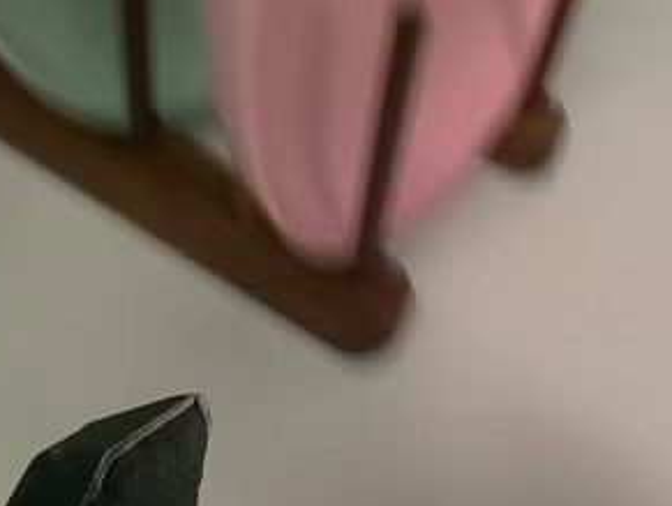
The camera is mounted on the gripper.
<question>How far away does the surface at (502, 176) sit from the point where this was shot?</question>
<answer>30.8 centimeters</answer>
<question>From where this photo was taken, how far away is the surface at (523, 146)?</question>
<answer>30.3 centimeters</answer>
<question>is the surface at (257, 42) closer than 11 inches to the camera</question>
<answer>yes</answer>
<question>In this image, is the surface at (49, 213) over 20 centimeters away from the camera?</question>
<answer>yes</answer>
